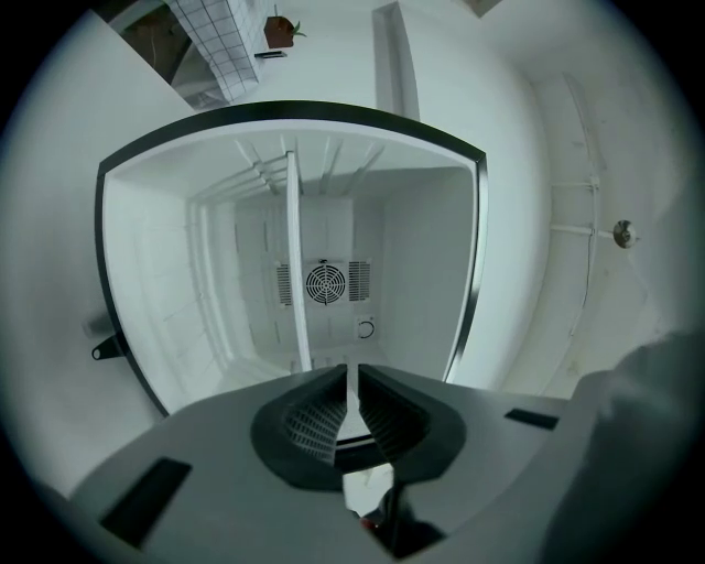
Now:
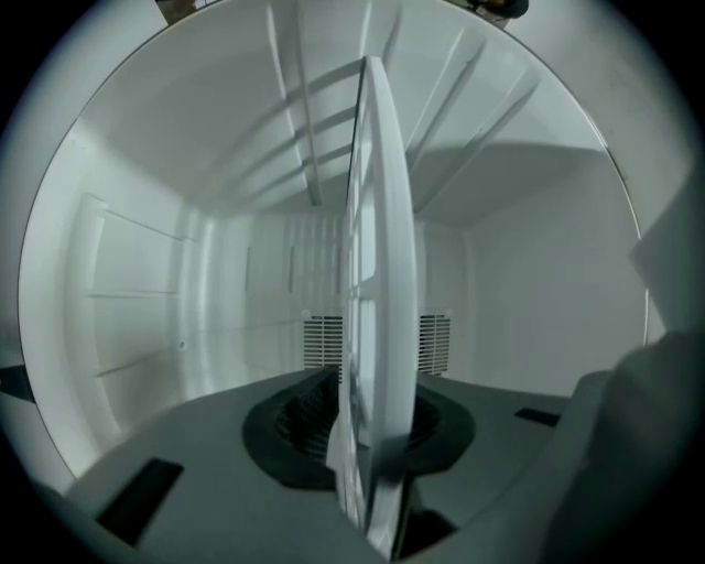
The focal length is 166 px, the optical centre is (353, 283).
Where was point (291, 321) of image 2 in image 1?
[269, 269]
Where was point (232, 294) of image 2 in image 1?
[228, 256]
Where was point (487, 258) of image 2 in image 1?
[394, 226]
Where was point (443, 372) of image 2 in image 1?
[366, 298]
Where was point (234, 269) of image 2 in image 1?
[227, 239]
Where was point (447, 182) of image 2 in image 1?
[355, 184]
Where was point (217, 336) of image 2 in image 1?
[221, 284]
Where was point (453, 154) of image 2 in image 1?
[350, 175]
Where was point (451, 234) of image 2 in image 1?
[374, 207]
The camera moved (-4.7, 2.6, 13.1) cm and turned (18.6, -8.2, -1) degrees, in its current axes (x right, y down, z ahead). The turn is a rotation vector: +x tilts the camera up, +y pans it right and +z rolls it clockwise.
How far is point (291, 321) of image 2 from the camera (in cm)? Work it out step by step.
In image 1: (269, 269)
Lens distortion: small
Without the rotation = (269, 269) rotated by (-18.6, 8.2, 1) degrees = (295, 322)
Shift in x = 295 - 291 = 4 px, too small to triangulate
Depth ~ 19.3 cm
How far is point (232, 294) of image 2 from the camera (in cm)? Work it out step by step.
In image 1: (228, 256)
Lens distortion: too large to triangulate
Depth ~ 18.8 cm
